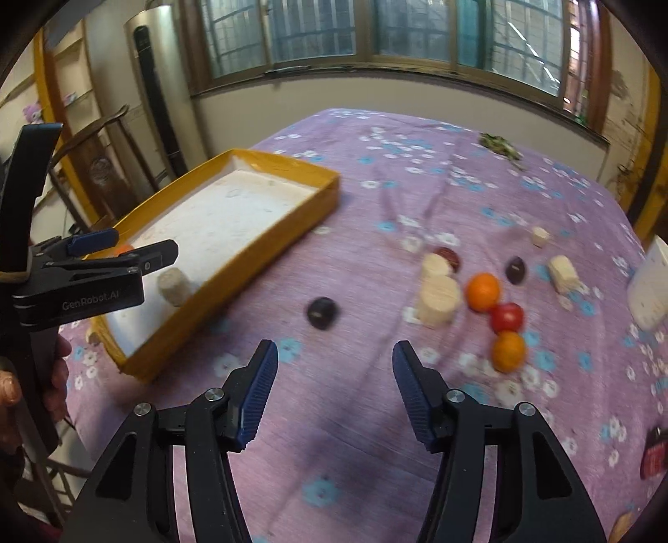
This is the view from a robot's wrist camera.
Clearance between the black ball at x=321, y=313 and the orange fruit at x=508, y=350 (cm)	12.6
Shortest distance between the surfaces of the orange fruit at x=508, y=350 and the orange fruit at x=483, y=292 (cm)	2.7
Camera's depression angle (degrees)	49
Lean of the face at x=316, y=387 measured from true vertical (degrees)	90
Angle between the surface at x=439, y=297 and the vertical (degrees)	83
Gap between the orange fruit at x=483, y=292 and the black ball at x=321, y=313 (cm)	11.1
